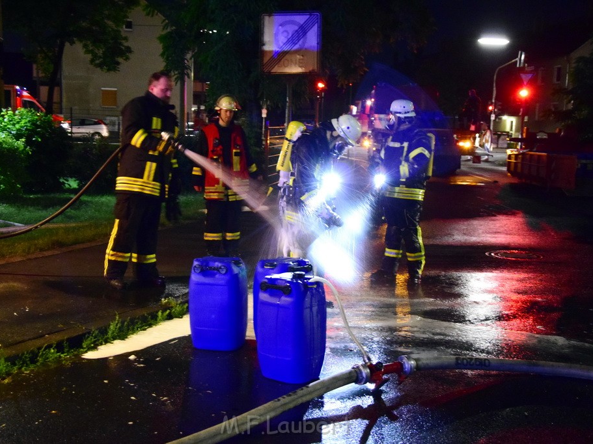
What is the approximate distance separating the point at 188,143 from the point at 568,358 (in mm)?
12639

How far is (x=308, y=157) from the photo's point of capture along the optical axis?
303 inches

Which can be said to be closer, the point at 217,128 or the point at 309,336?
the point at 309,336

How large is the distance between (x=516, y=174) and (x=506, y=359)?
18355 mm

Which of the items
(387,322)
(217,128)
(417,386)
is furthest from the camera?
(217,128)

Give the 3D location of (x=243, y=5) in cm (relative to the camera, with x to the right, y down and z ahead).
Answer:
(-129, -522, 1762)

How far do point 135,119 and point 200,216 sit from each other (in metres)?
6.17

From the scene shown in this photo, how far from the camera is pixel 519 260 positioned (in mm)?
10336

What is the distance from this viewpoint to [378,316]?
23.2 ft

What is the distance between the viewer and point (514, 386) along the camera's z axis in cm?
520

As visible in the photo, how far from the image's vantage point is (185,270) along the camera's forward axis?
341 inches

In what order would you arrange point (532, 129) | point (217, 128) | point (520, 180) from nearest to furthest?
point (217, 128)
point (520, 180)
point (532, 129)

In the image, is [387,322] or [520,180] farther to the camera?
[520,180]

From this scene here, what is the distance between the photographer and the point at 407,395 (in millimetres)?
4973

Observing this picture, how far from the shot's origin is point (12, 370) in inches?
203

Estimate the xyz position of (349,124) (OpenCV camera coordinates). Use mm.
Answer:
(551, -1021, 7661)

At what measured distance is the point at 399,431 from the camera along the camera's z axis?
4.41 metres

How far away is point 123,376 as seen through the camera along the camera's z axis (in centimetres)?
523

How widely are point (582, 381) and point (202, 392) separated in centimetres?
271

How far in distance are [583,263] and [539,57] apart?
189 ft

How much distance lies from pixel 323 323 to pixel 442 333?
180cm

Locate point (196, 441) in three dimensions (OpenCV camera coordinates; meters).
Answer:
(-0.53, 1.17, 3.90)

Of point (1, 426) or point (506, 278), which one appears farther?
point (506, 278)
